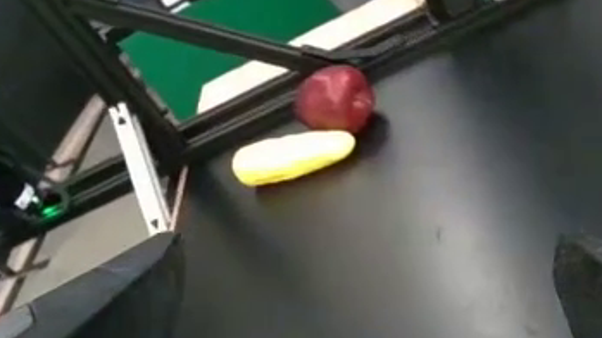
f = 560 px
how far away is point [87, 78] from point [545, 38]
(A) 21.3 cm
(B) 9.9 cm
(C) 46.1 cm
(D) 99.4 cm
(C)
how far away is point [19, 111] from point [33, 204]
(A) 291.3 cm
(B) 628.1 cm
(A)
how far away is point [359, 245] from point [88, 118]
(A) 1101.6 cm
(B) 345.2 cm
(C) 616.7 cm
(B)
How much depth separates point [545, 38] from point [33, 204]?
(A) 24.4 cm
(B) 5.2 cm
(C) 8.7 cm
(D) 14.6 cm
(A)
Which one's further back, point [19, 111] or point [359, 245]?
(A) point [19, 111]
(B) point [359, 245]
(A)
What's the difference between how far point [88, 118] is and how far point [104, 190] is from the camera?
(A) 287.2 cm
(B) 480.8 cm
(A)
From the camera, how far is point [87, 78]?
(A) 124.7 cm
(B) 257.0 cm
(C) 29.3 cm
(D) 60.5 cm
(D)
